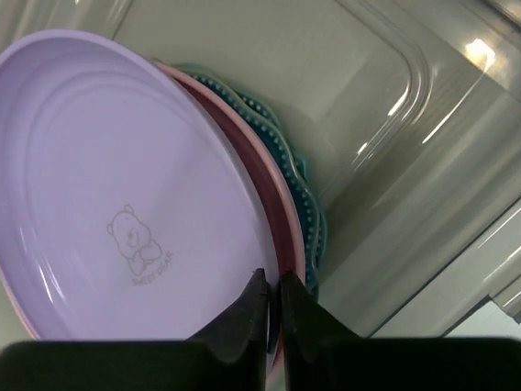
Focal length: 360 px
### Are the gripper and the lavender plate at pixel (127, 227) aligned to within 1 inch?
no

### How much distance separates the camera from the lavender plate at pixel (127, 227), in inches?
7.2 inches

